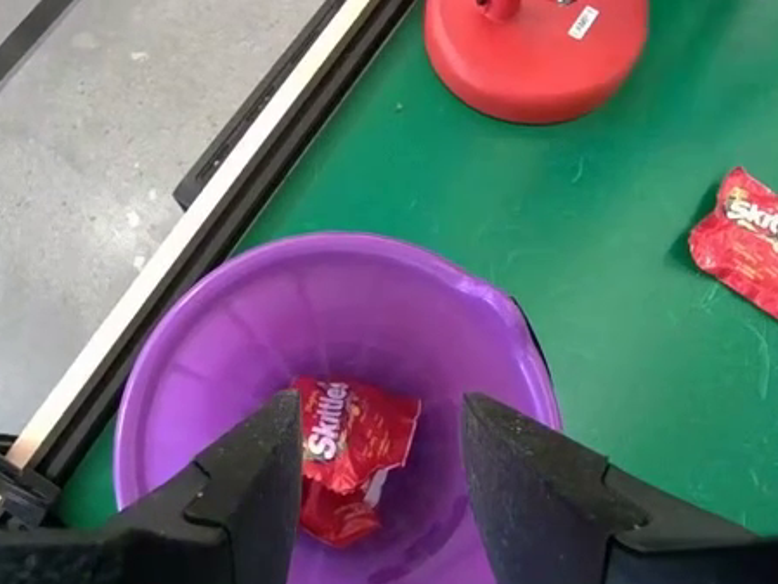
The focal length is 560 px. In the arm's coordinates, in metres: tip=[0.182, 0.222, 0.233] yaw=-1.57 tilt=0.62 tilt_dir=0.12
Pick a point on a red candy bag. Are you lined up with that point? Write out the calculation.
Red candy bag: pixel (765, 245)
Going straight down, the gripper lands at: (385, 452)
Gap right in the image ≈ 0.239 m
Gap up in the image ≈ 0.124 m
Image right, in the arm's axes = (cos(yaw), sin(yaw)) = (cos(-1.57), sin(-1.57)) = (0.001, -1.000)
Image up, in the arm's axes = (-sin(yaw), cos(yaw)) = (1.000, 0.001)
Move = gap right * image right + gap up * image up = 0.239 * (0.001, -1.000) + 0.124 * (1.000, 0.001) = (0.124, -0.239) m
Target = tip + move = (0.182, 0.222) + (0.124, -0.239) = (0.306, -0.017) m
Length of the move = sqrt(0.124^2 + (-0.239)^2) = 0.269 m
Lined up (within 0.02 m)? 0.269 >= 0.02, so no
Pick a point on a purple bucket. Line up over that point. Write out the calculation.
Purple bucket: pixel (333, 304)
Going straight down, the gripper lands at: (385, 452)
Gap right in the image ≈ -0.022 m
Gap up in the image ≈ 0.066 m
Image right, in the arm's axes = (cos(yaw), sin(yaw)) = (cos(-1.57), sin(-1.57)) = (0.001, -1.000)
Image up, in the arm's axes = (-sin(yaw), cos(yaw)) = (1.000, 0.001)
Move = gap right * image right + gap up * image up = -0.022 * (0.001, -1.000) + 0.066 * (1.000, 0.001) = (0.066, 0.022) m
Target = tip + move = (0.182, 0.222) + (0.066, 0.022) = (0.248, 0.244) m
Length of the move = sqrt(0.066^2 + 0.022^2) = 0.070 m
Lined up already (within 0.02 m)? 0.070 >= 0.02, so no
